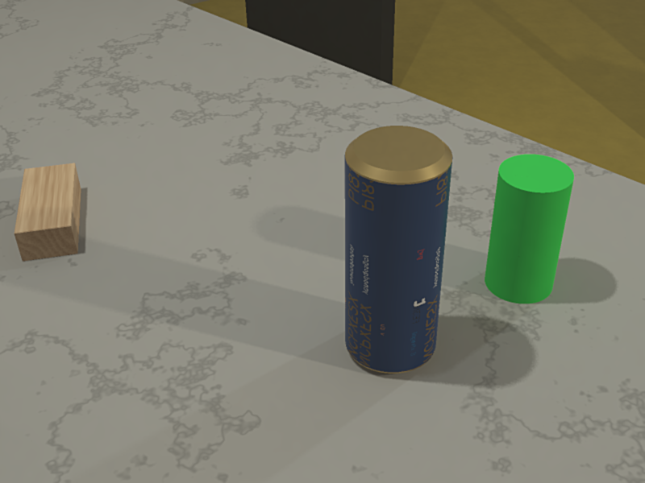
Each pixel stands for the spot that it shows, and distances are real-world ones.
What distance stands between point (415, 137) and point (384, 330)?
0.105 m

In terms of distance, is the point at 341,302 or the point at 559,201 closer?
the point at 559,201

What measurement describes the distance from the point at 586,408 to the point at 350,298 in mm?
140

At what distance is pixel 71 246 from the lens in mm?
552

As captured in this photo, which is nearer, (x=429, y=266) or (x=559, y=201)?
(x=429, y=266)

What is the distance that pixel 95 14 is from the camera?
92.4 centimetres

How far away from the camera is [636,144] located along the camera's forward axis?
2.261 m

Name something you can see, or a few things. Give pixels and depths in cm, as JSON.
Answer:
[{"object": "block", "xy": [48, 212], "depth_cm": 55.5}]

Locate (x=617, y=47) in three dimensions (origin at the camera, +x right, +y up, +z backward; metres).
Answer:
(1.015, 0.668, -2.798)

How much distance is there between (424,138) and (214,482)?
0.659 ft

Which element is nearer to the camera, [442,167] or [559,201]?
[442,167]

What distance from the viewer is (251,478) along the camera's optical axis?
15.90 inches

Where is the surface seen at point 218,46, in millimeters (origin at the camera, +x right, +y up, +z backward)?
(-108, 203, -843)

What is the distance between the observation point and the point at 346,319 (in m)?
0.459

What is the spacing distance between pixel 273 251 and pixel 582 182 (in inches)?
9.68

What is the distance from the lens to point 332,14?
2.437 meters

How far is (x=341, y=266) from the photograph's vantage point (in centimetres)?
54.0

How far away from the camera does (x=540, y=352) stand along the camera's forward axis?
472 mm
